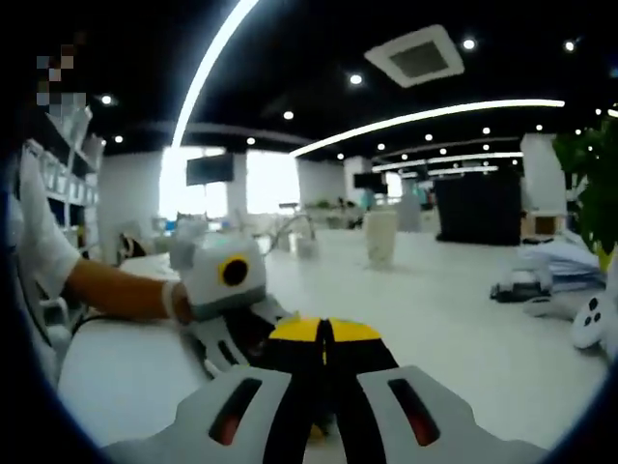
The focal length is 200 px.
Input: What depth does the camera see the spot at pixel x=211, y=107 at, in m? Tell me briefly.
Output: The camera is separated from the spot at pixel x=211, y=107 by 3.059 meters.
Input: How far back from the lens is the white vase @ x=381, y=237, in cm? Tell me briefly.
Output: From where the picture was taken, the white vase @ x=381, y=237 is about 42.3 centimeters away.
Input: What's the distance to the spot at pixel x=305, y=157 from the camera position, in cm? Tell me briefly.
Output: Measured from the camera, the spot at pixel x=305, y=157 is 611.6 centimeters away.
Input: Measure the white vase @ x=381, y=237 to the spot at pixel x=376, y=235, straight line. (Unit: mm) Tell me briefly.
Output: The 3D distance between the white vase @ x=381, y=237 and the spot at pixel x=376, y=235 comes to 13 millimeters.
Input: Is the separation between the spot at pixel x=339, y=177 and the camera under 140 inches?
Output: no
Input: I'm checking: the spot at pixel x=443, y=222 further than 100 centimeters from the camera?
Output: no
